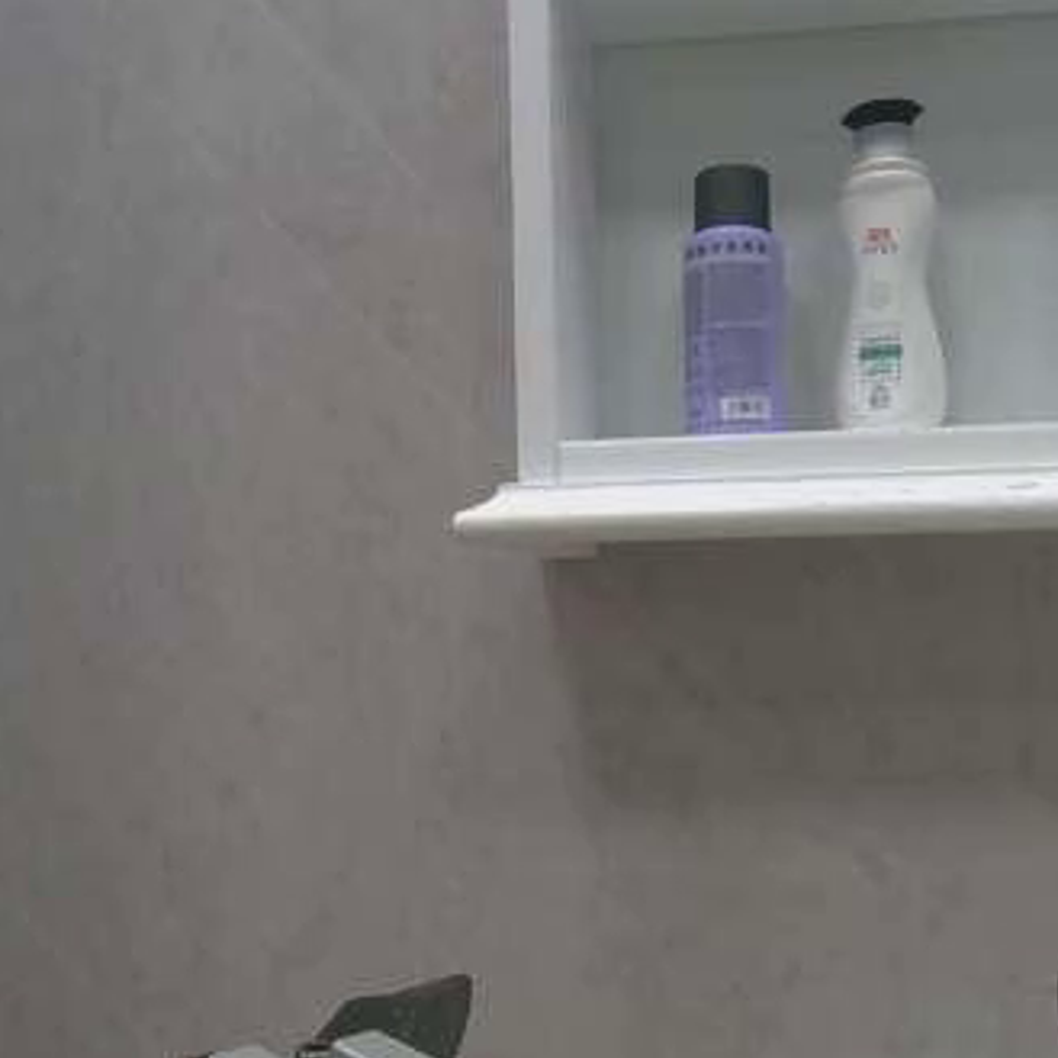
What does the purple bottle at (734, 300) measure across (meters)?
Approximately 0.044 meters

